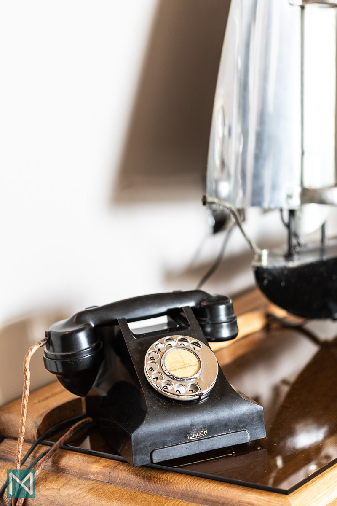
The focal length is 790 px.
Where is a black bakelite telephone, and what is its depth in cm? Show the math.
Location: (156, 375)
Endpoints: (55, 323), (265, 434)
Size in the image = √((265 - 55)² + (434 - 323)²) = 238 px
Actual size ≈ 24.0 cm
Distance = focal length · actual size / size in the image = 790 · 24.0 / 238 = 79.7 cm
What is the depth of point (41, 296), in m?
0.937
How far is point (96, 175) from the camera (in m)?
0.991
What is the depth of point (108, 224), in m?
1.021
